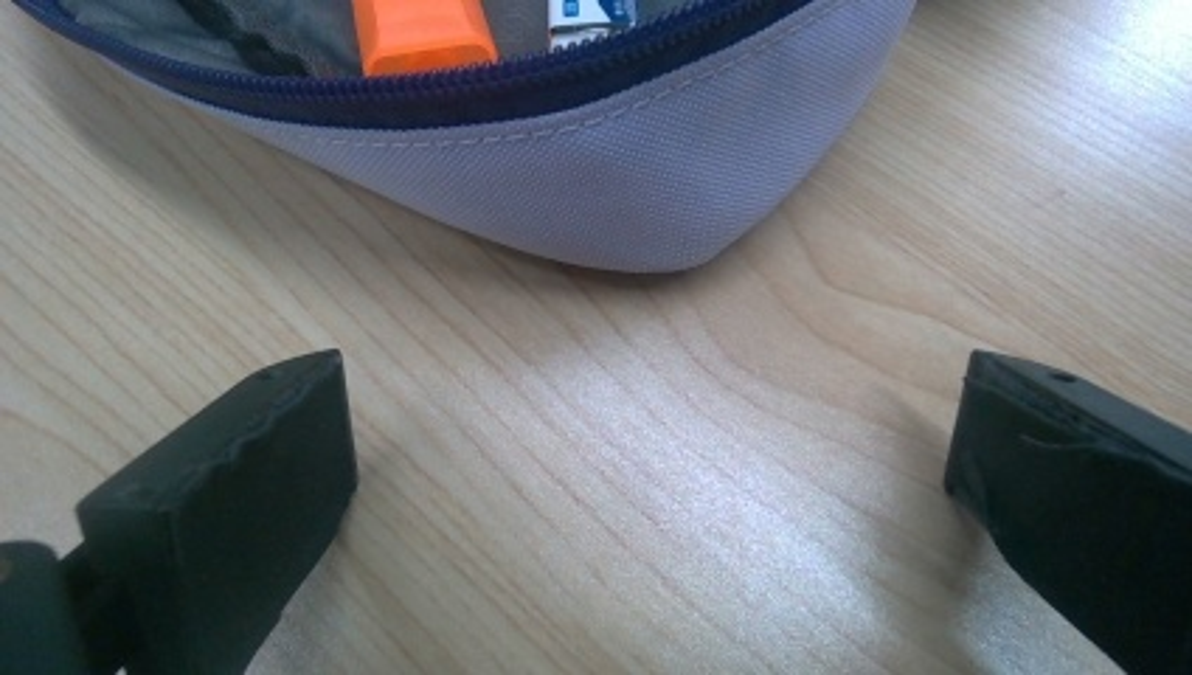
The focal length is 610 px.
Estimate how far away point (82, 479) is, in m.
0.096
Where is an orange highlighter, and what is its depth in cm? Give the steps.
Pixel: (420, 35)
Opposite edges: (358, 37), (490, 37)
Size in pixels = 490 - 358 = 132 px
Physical size ≈ 2.4 cm
Distance from the camera = focal length · physical size / size in pixels = 610 · 2.4 / 132 = 11.1 cm
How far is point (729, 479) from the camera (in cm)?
9.6
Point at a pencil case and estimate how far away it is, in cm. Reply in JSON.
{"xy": [611, 150], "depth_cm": 8.5}
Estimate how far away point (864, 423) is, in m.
0.100
